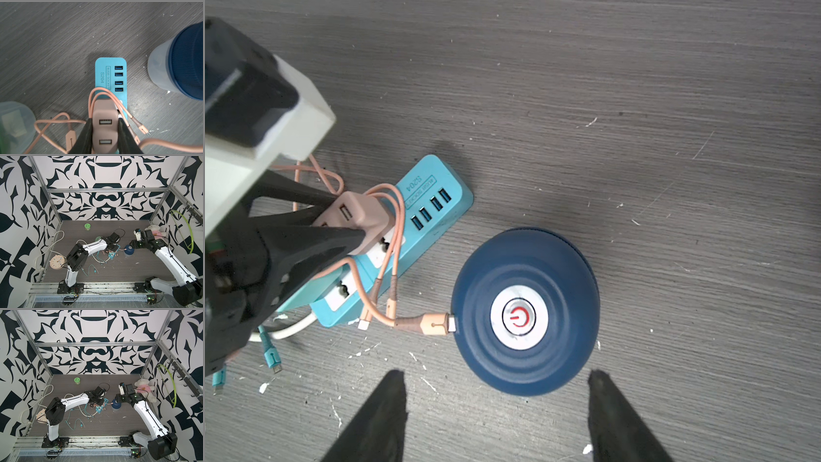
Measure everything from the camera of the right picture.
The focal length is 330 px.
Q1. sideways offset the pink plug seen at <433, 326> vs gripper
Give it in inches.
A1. left: 1.7

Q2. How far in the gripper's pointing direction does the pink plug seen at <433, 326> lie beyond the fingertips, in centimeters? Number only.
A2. 6.6

